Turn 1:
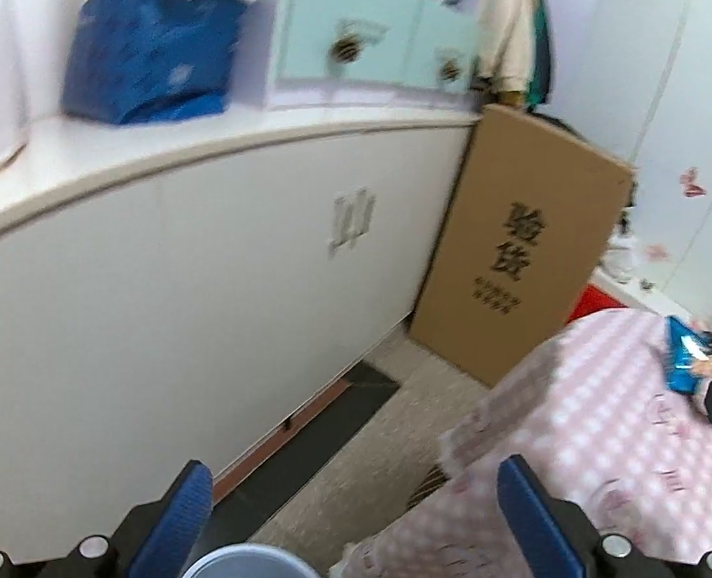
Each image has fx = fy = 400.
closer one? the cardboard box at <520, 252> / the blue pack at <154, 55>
The blue pack.
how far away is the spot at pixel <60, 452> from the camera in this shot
38.8 centimeters.
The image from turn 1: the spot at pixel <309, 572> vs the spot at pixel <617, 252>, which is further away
The spot at pixel <617, 252>.
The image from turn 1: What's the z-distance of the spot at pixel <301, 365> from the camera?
88.9 centimeters.
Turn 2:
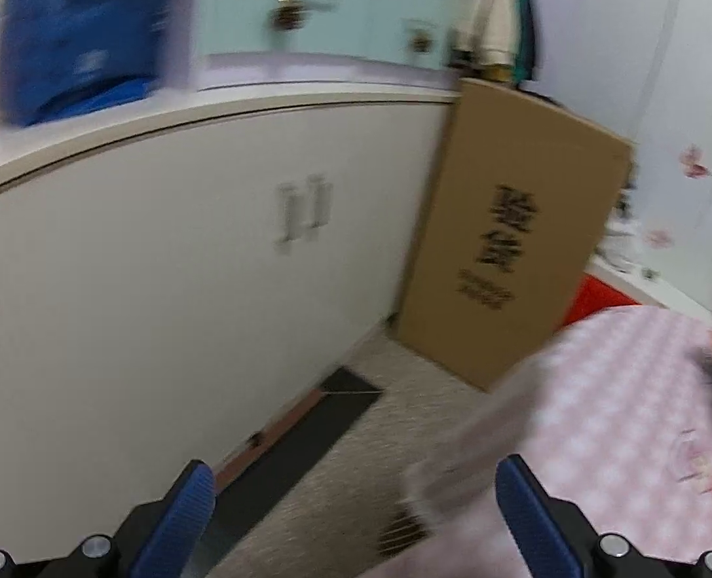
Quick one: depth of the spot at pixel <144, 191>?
39.1 centimeters.
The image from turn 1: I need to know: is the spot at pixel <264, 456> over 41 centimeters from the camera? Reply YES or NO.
YES.
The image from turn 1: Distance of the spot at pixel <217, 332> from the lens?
58.5 centimeters.
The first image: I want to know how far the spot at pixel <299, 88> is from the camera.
63.2 centimeters.
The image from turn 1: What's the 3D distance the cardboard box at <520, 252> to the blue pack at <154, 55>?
98.5 centimeters.
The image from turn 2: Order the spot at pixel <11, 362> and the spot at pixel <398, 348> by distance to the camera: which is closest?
The spot at pixel <11, 362>.
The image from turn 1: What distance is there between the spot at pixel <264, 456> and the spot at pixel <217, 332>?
47.8 centimeters.
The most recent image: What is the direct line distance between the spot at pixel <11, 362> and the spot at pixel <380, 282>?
89.1 centimeters.
